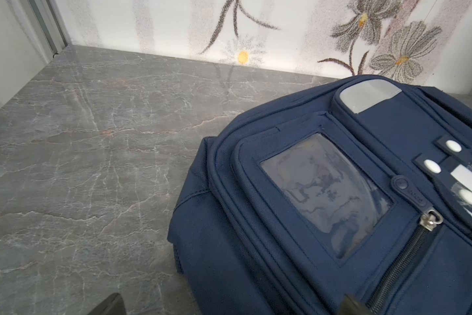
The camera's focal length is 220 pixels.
Prompt: If only the right half of the picture were kept, would the part of the navy backpack at pixel column 359, row 190 be cropped out?
Response: no

Prompt: Would a gripper starting at the left edge of the image have more or less risk of hitting the navy backpack at pixel column 359, row 190 than one at the right edge?
Response: less

Prompt: To blur out the zipper run at pixel column 431, row 219 for privacy, which half of the image can stay sharp, right or left?
Response: left

